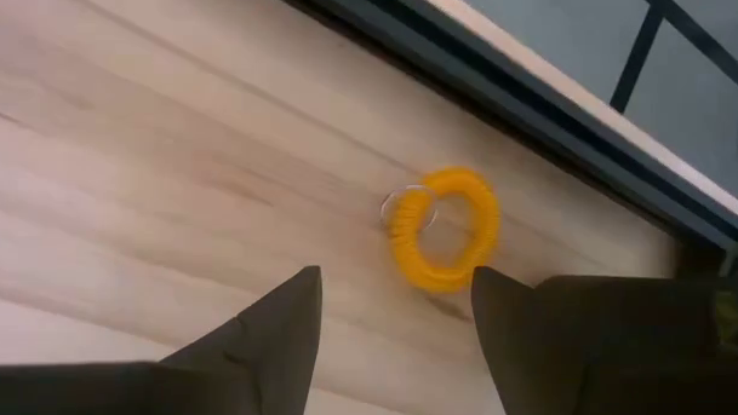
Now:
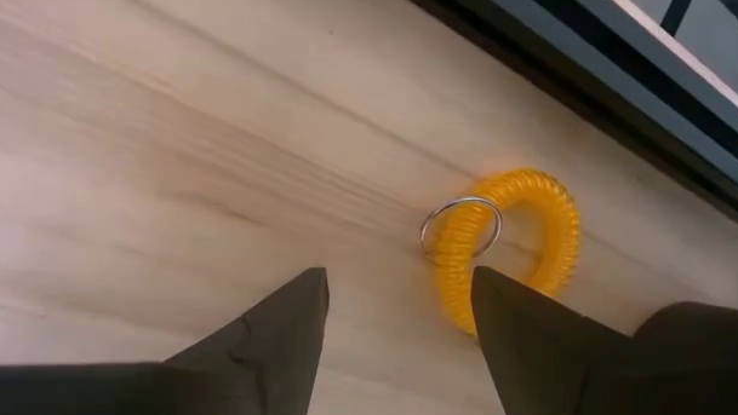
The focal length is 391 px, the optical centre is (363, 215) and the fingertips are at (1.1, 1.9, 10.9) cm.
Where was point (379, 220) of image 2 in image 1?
[351, 203]
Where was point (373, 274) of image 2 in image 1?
[347, 241]
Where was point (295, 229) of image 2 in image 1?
[294, 209]
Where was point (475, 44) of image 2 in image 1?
[416, 80]
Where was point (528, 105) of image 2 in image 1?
[457, 123]
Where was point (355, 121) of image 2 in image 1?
[328, 131]
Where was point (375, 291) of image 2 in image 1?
[349, 253]
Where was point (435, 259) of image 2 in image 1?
[390, 230]
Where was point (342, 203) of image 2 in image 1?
[326, 192]
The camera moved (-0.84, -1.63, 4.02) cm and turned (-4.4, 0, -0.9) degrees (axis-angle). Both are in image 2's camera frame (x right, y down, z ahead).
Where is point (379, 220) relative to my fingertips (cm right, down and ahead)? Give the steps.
Match in image 1: (351, 203)
Lens distortion: small
With the camera's turn undone = (351, 203) rotated by (4.4, 0, 0.9) degrees = (351, 173)
Disparity in y = 173 - 220 = -47 px
Pixels from centre = 173 - 215 = -42 px
Depth = (focal length · move down - pixels from centre · move ahead) / disparity = (391 · (-1.63) - (-42) · 4.02) / (-47) = (-637.33 - (-168.84)) / (-47) = -468.49 / (-47) = 10.0 cm
Right of the camera = (x - centre x) · depth / focal length = (379 - 363) · 10.0 / 391 = 0.4 cm
Down from the camera = (y - centre y) · depth / focal length = (220 - 215) · 10.0 / 391 = 0.1 cm
From the fingertips = (right, down, depth) - fingertips = (0.4, 0.1, 10.0) - (1.1, 1.9, 10.9) = (-0.7, -1.8, -0.9) cm
Is that point where the fingertips would close? no
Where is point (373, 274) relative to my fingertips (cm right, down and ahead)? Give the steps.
Match in image 1: (347, 241)
Lens distortion: small
With the camera's turn undone = (347, 241) rotated by (4.4, 0, 0.9) degrees = (347, 211)
Disparity in y = 211 - 274 = -63 px
Pixels from centre = 211 - 215 = -4 px
Depth = (focal length · move down - pixels from centre · move ahead) / disparity = (391 · (-1.63) - (-4) · 4.02) / (-63) = (-637.33 - (-16.08)) / (-63) = -621.25 / (-63) = 9.9 cm
Right of the camera = (x - centre x) · depth / focal length = (373 - 363) · 9.9 / 391 = 0.3 cm
Down from the camera = (y - centre y) · depth / focal length = (274 - 215) · 9.9 / 391 = 1.5 cm
From the fingertips = (right, down, depth) - fingertips = (0.3, 1.5, 9.9) - (1.1, 1.9, 10.9) = (-0.8, -0.4, -1.0) cm
Is that point where the fingertips would close? yes
